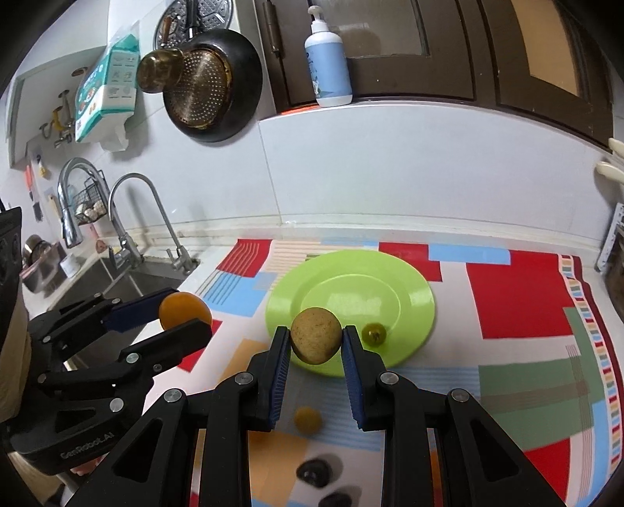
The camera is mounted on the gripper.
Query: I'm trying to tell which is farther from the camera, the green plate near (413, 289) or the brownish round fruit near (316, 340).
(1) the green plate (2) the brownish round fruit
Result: 1
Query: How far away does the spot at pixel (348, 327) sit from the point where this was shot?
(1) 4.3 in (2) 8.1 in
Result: 1
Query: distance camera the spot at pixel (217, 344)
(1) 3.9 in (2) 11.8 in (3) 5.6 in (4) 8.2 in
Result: 2
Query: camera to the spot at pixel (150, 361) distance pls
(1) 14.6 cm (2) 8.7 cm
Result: 2
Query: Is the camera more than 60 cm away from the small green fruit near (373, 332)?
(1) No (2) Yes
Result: 1
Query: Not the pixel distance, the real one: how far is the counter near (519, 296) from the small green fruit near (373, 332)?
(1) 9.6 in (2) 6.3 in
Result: 1
